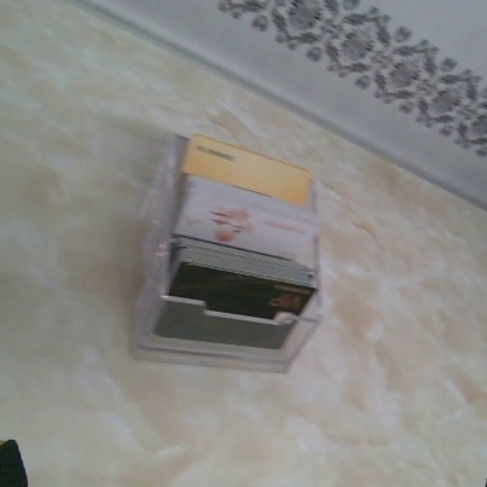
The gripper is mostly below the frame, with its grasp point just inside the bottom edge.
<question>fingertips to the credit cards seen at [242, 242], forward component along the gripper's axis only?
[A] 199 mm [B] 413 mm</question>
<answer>A</answer>
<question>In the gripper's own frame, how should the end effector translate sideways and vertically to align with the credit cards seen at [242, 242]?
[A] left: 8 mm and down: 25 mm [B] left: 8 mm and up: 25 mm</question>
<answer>A</answer>
